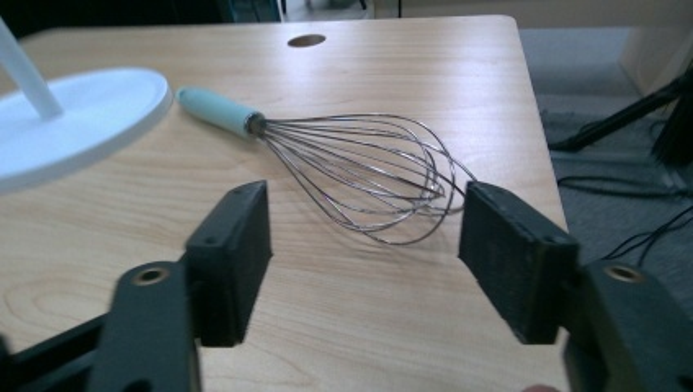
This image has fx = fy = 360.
From the camera's viewpoint, the farther of the pale blue handle at (214, 110) and the whisk at (368, 175) is the pale blue handle.
Between the point at (373, 334) and the point at (170, 182), the one that lies farther from the camera is the point at (170, 182).
Between the point at (74, 106) and the point at (486, 193), the one that lies farther from the camera is the point at (74, 106).
